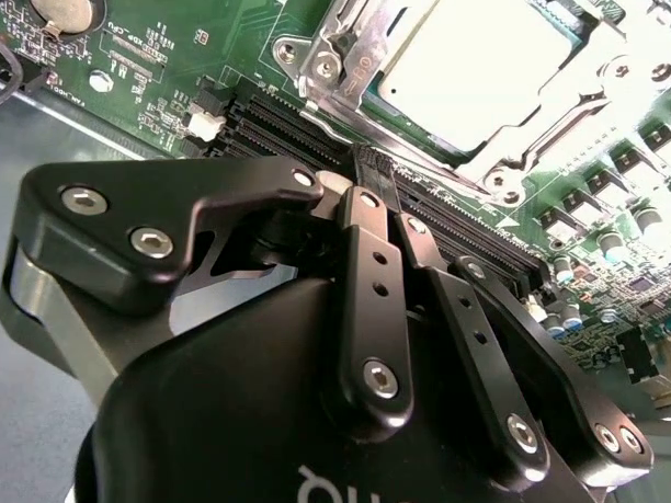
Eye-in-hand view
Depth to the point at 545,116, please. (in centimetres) 13.4 cm
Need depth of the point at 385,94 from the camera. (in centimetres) 13.5 cm
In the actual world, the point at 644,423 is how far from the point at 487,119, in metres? 0.153 m
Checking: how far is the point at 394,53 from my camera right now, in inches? 5.0 in
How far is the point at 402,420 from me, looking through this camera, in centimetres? 6.6 cm
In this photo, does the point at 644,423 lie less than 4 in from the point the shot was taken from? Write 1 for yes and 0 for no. 0
